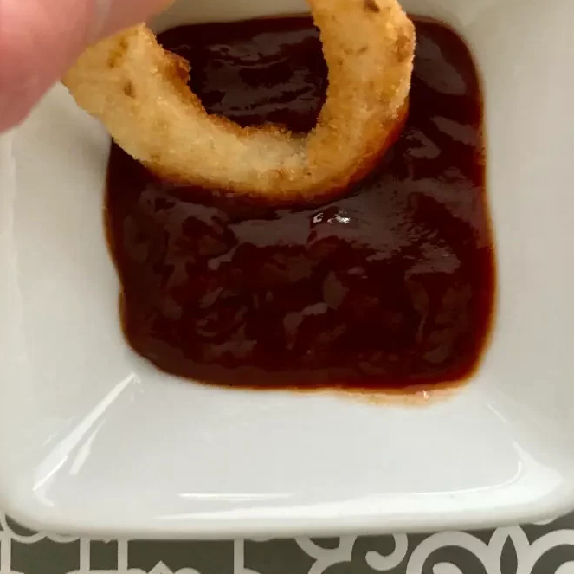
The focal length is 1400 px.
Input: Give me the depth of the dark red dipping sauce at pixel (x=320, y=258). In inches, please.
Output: 8.1
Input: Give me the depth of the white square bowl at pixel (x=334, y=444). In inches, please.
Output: 7.9
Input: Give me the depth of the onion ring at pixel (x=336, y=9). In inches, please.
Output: 7.5
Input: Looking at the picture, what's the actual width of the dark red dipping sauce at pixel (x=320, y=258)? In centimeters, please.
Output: 5.5
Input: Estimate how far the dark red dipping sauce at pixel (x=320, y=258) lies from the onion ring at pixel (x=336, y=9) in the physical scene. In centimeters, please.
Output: 3.8
